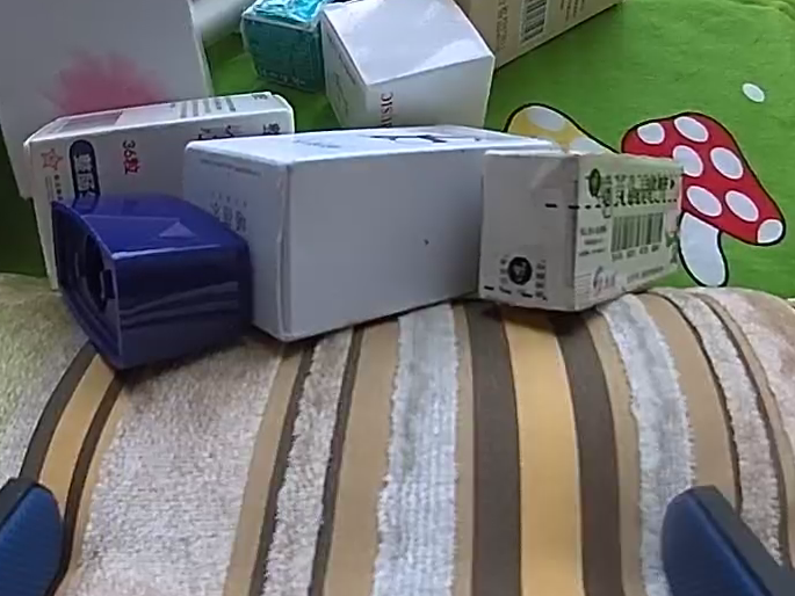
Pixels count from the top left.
What's the camera depth reading for the white barcode box at [573, 231]?
=> about 14.0 centimetres
Planning a pinch grasp: is the white barcode box at [573, 231] narrower than the 1 centimetre finger gap?
=> no
